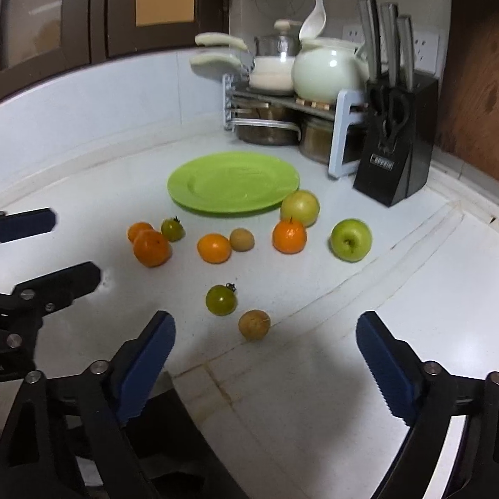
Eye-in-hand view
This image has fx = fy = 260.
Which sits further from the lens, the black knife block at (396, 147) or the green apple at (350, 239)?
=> the black knife block
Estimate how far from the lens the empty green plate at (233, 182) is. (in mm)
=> 440 millimetres
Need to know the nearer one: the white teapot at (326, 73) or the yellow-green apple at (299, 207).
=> the yellow-green apple
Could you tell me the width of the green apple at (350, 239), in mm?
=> 49 millimetres
